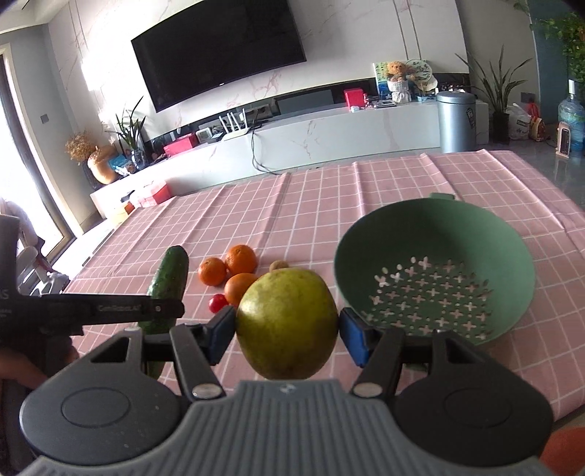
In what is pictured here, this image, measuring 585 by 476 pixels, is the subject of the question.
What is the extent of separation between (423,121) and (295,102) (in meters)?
0.913

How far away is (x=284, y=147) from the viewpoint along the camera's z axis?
1.743 m

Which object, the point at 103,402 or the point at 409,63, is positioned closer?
the point at 103,402

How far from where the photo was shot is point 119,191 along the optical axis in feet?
6.873

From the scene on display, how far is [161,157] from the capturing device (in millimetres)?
2040

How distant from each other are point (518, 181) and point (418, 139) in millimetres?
1356

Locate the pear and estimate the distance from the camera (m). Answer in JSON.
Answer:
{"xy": [286, 323], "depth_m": 0.112}

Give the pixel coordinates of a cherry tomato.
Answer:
(218, 302)

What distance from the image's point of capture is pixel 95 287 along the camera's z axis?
491 mm

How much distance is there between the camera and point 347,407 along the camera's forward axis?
0.165ft

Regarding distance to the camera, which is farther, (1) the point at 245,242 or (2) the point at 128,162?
(2) the point at 128,162

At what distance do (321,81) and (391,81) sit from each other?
0.485 metres

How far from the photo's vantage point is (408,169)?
531 mm

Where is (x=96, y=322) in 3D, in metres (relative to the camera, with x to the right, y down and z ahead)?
(-0.116, 0.046, 0.132)

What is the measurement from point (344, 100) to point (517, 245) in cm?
188.4

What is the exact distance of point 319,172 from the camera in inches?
24.65

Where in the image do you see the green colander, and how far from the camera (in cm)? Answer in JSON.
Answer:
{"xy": [435, 278], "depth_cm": 29.5}

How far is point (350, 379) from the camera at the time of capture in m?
0.231

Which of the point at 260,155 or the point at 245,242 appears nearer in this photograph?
the point at 245,242

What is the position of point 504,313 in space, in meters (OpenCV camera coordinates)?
(0.208, 0.064, 0.198)
